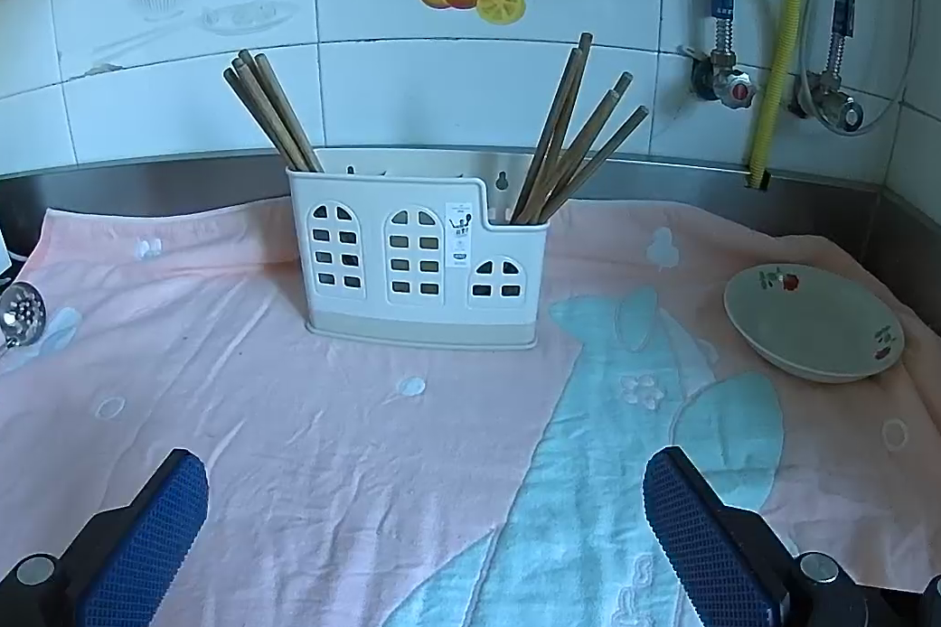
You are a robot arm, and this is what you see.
- Which side of the photo is the small white dish at (812, 337) on, left or right?
- Right.
- Would taping a card over the right half of the image leave the small white dish at (812, 337) mostly uncovered?
- No.
